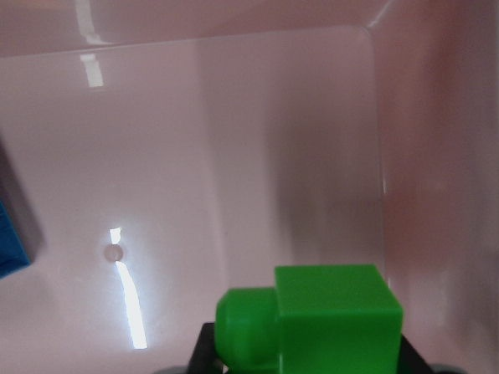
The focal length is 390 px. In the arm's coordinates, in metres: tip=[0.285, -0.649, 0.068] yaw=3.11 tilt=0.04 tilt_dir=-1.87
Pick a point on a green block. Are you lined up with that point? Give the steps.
Green block: pixel (321, 332)
Spot straight below the gripper: (298, 340)
Gap right in the image ≈ 0.004 m
Gap up in the image ≈ 0.020 m
Image right, in the arm's axes = (cos(yaw), sin(yaw)) = (cos(3.11), sin(3.11)) = (-1.000, 0.032)
Image up, in the arm's axes = (-sin(yaw), cos(yaw)) = (-0.032, -1.000)
Move = gap right * image right + gap up * image up = 0.004 * (-1.000, 0.032) + 0.020 * (-0.032, -1.000) = (-0.005, -0.020) m
Target = tip + move = (0.285, -0.649) + (-0.005, -0.020) = (0.280, -0.669) m
Distance to move = sqrt((-0.005)^2 + (-0.020)^2) = 0.021 m
Lined up (within 0.02 m)? 0.021 >= 0.02, so no
